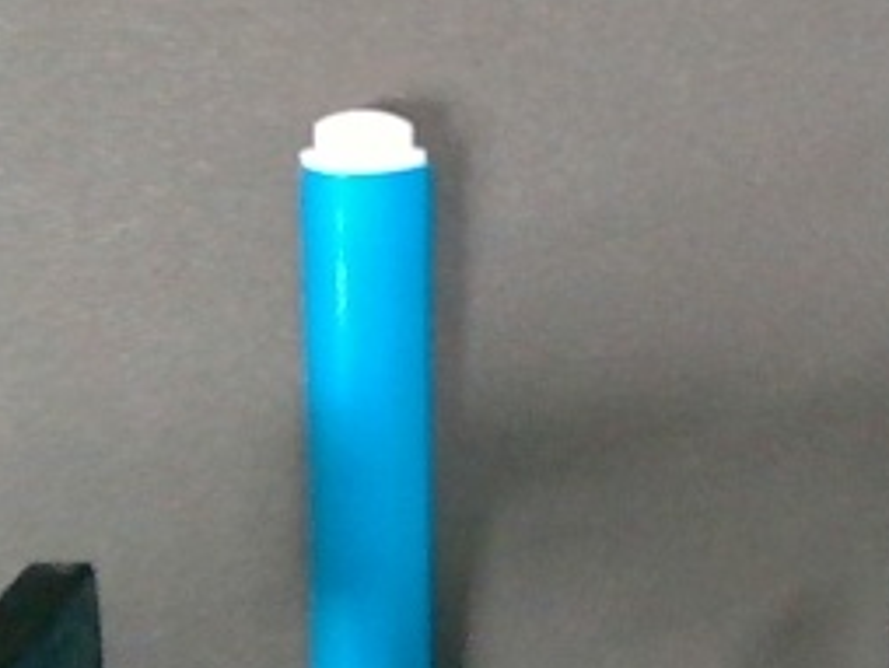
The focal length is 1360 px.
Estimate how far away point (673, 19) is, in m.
0.169
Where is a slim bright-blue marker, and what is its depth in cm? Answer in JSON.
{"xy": [369, 519], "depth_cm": 16.7}
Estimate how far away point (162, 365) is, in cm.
17.7
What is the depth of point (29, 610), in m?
0.137
